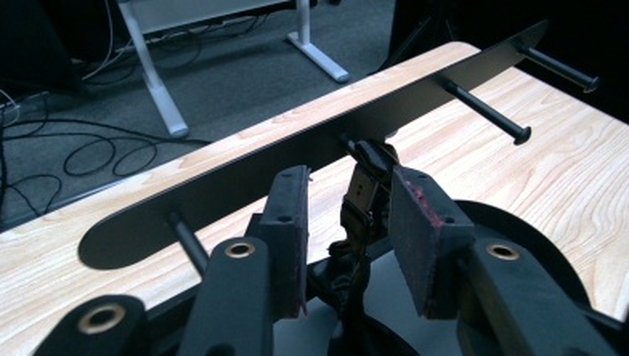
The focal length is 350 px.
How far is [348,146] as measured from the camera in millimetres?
129

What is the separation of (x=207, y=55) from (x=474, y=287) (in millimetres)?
1811

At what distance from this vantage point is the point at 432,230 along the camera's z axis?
0.07 metres

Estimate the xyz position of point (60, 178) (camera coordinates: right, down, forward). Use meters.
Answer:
(-0.870, 0.003, 1.187)

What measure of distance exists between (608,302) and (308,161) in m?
0.30

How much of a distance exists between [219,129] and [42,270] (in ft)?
3.58

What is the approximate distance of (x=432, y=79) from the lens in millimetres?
148

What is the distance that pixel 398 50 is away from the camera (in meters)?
1.44

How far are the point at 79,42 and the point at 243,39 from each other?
724 mm

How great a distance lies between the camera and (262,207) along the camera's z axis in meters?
0.34

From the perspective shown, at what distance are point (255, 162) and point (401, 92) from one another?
0.07m

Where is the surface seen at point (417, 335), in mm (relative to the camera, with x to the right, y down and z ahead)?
(77, 118, 258)

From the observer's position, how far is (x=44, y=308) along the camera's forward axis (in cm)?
27.5

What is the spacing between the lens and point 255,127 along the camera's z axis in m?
0.41

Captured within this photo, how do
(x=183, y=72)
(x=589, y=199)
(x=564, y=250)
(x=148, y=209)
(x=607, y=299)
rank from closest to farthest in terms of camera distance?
1. (x=148, y=209)
2. (x=607, y=299)
3. (x=564, y=250)
4. (x=589, y=199)
5. (x=183, y=72)

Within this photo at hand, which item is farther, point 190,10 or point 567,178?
point 190,10

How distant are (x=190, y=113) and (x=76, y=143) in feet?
1.39

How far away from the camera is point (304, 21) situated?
5.301 feet

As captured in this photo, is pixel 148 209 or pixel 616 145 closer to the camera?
pixel 148 209

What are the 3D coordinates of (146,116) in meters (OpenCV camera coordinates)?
(-0.672, -0.248, 1.393)

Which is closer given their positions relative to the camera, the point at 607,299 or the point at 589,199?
the point at 607,299

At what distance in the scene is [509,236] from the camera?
306 millimetres

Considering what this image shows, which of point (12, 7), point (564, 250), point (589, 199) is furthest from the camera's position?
point (12, 7)
